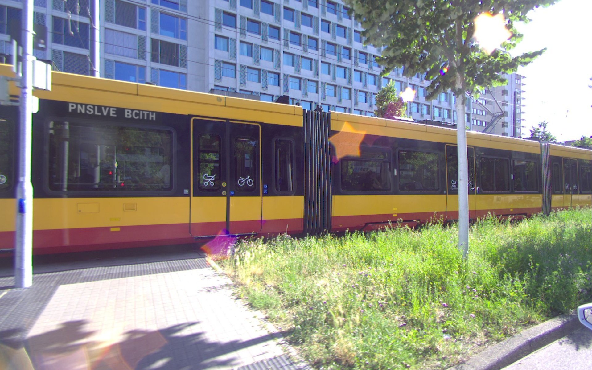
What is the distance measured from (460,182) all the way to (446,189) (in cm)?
525

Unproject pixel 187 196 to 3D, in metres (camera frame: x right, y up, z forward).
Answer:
(-2.21, -0.17, 6.07)

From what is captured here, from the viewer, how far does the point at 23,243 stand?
458cm

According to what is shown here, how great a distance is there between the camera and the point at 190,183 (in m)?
6.14

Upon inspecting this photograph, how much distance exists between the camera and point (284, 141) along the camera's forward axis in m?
7.24

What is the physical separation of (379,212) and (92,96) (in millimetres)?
6986

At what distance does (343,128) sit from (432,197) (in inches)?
151

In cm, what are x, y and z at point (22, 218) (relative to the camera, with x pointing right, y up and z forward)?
(-371, -40, 409)

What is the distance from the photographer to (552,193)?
1312 cm

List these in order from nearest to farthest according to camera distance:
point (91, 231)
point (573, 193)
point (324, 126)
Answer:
point (91, 231)
point (324, 126)
point (573, 193)

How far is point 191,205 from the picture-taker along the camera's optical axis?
20.0 feet

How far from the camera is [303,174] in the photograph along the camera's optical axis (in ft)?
23.9

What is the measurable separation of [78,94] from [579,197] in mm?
19602

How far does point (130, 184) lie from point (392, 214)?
6.60 m

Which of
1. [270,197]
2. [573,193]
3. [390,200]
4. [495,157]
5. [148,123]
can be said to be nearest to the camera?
[148,123]

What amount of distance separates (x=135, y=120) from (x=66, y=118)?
3.47 feet

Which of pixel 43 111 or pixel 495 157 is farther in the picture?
pixel 495 157

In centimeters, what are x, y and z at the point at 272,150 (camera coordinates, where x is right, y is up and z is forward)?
(-61, 83, 716)

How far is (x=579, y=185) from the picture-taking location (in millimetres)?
14826

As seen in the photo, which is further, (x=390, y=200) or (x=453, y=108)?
(x=390, y=200)

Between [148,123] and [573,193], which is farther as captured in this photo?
[573,193]

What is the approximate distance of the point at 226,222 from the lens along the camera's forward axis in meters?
6.48

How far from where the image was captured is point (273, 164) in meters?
7.07
